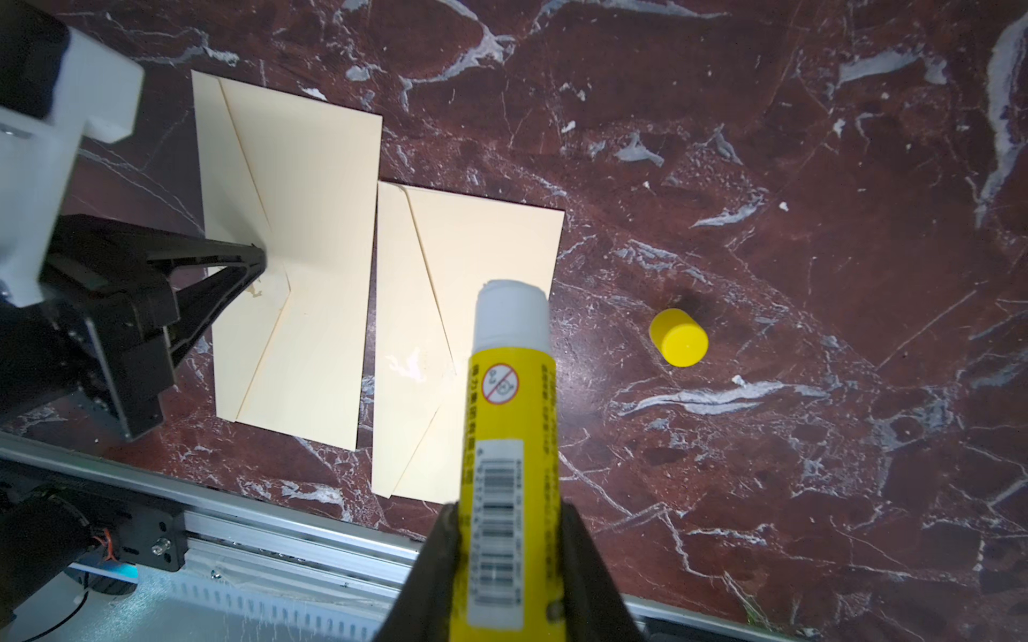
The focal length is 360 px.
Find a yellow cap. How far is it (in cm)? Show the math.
Location: (679, 338)
Opposite edges: (660, 352), (696, 323)
Apparent span = sqrt((696 - 660)**2 + (352 - 323)**2) = 46 px
True span ~ 2.5 cm
Distance = focal length * true span / apparent span = 360 * 2.5 / 46 = 19.6 cm
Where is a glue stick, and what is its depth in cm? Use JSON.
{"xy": [509, 411], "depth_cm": 8.5}
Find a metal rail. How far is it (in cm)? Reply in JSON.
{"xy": [278, 534], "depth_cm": 31.5}
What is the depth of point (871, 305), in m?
0.211
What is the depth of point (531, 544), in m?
0.074
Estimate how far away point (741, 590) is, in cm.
28.9
